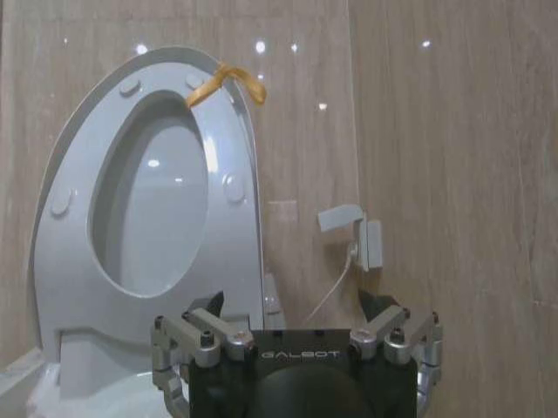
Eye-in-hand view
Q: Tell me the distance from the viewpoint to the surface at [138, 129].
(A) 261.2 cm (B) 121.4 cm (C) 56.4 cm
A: C
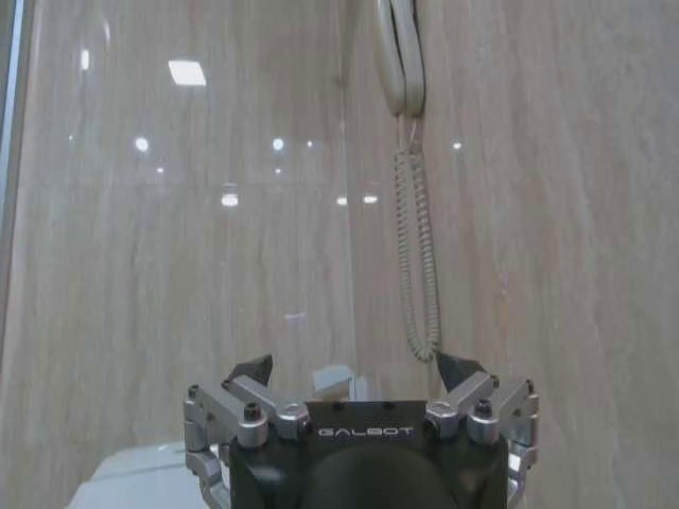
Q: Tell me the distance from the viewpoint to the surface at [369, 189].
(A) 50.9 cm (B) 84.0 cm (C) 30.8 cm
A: B
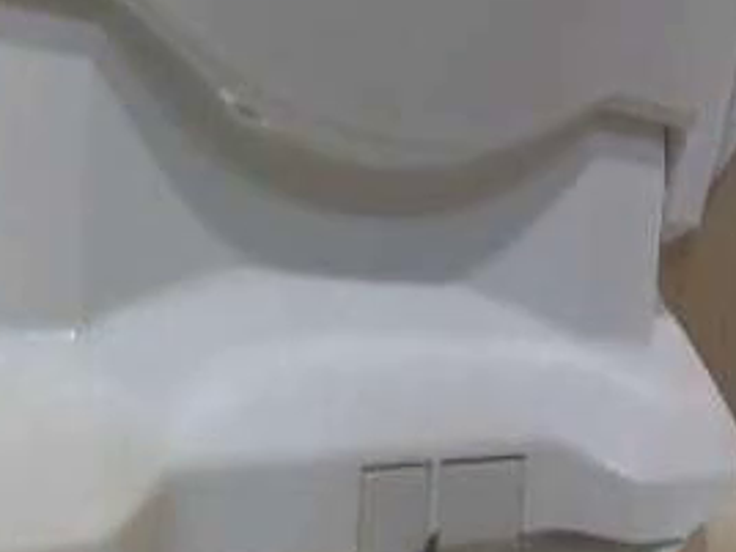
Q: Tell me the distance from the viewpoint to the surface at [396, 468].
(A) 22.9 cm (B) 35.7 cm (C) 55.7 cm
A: B
